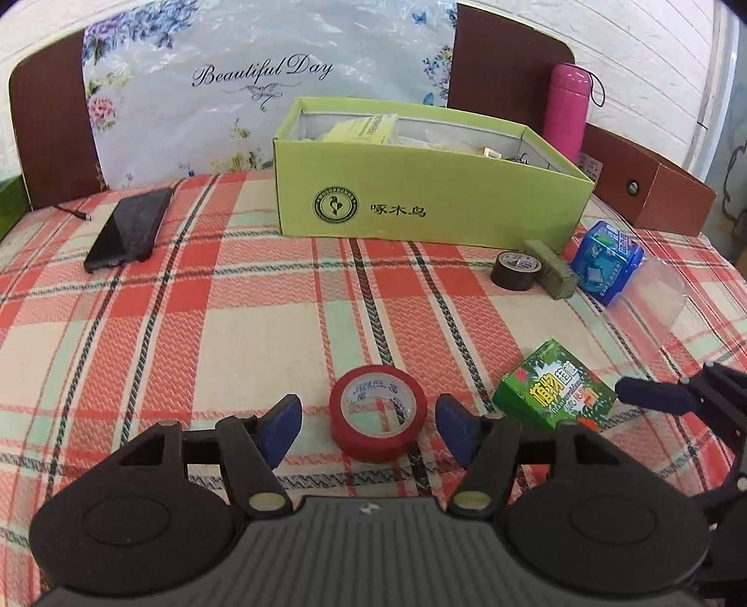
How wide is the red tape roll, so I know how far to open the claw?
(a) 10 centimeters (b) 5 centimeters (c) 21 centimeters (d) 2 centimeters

b

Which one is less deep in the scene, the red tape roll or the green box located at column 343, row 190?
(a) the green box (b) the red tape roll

b

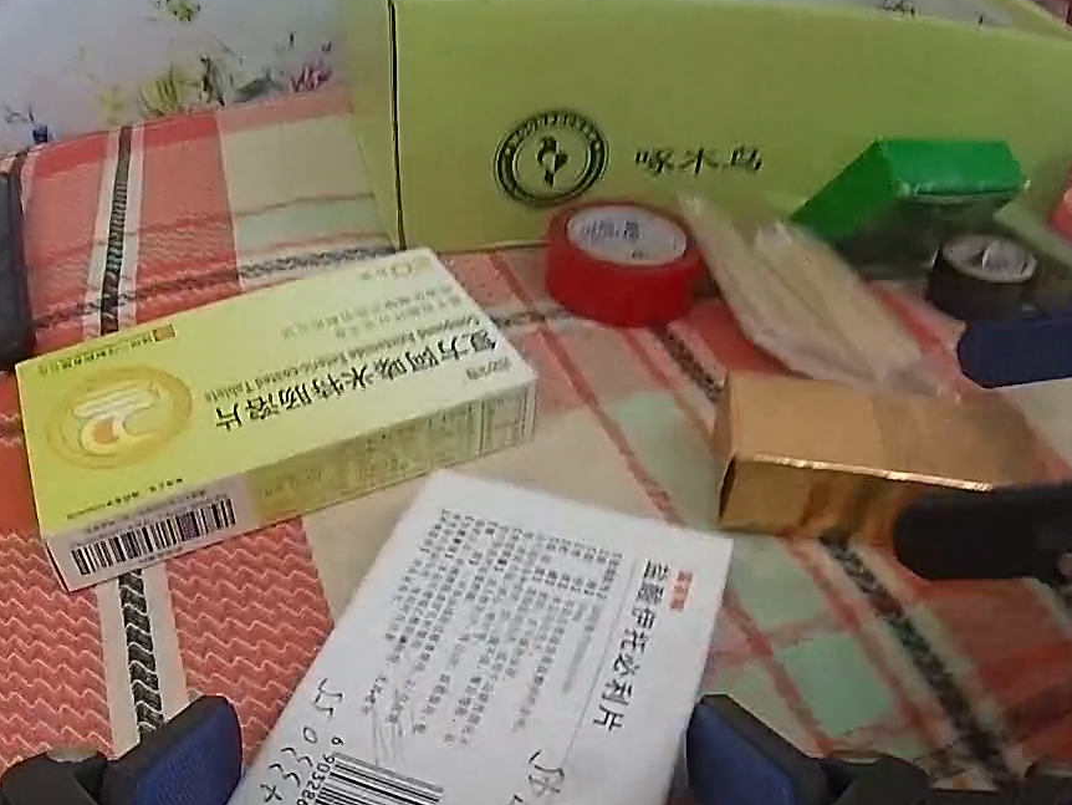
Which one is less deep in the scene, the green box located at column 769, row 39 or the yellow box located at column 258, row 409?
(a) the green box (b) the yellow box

b

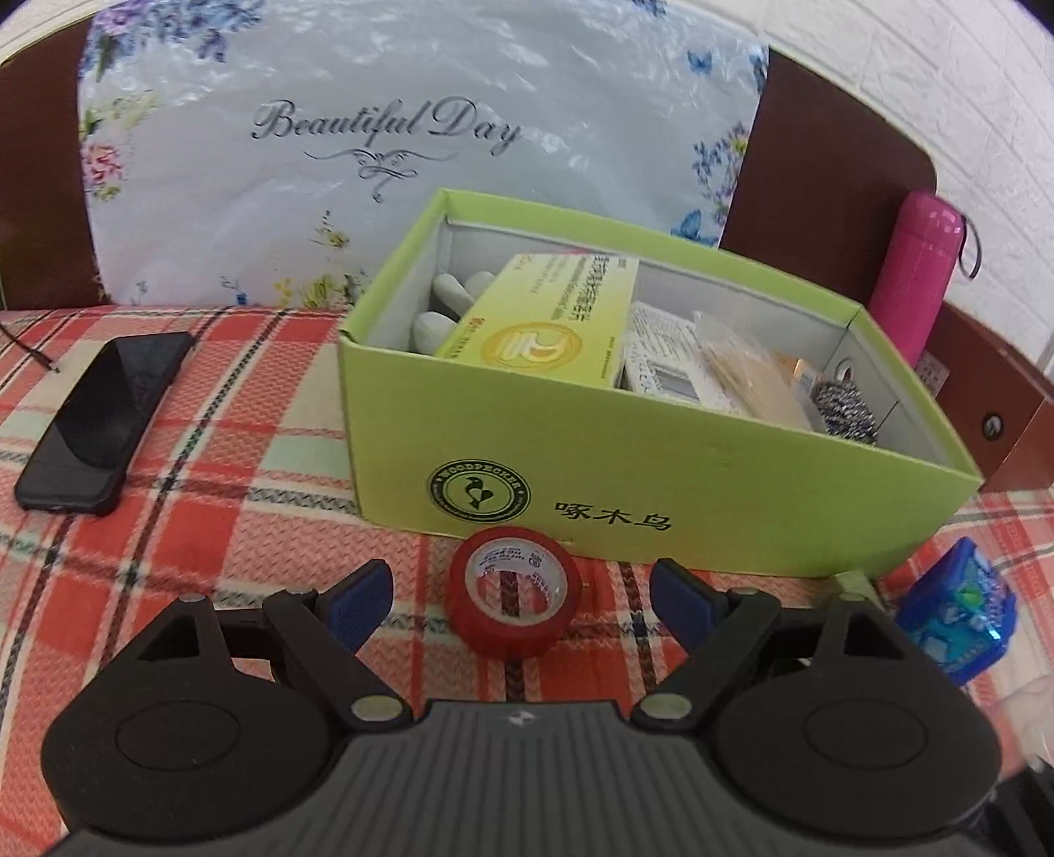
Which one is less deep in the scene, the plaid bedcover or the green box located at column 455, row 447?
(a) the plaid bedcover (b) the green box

b

